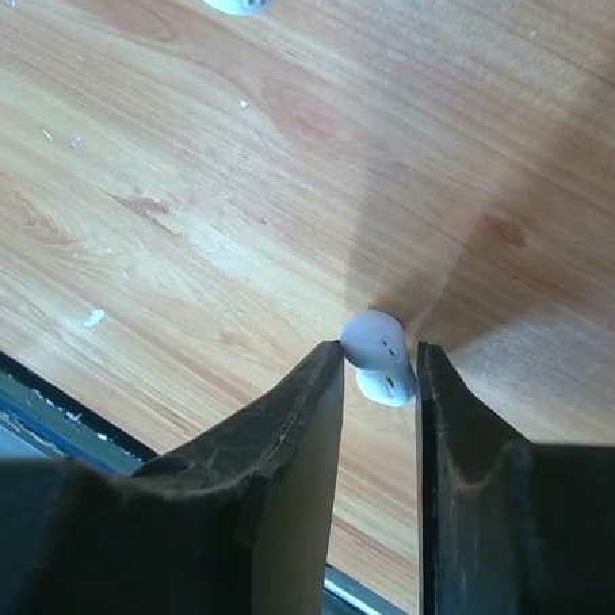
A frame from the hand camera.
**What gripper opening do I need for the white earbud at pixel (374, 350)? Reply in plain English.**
The breadth of the white earbud at pixel (374, 350) is about 0.5 in.

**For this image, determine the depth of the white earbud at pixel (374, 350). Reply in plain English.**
By my estimate, the white earbud at pixel (374, 350) is 5.9 in from the camera.

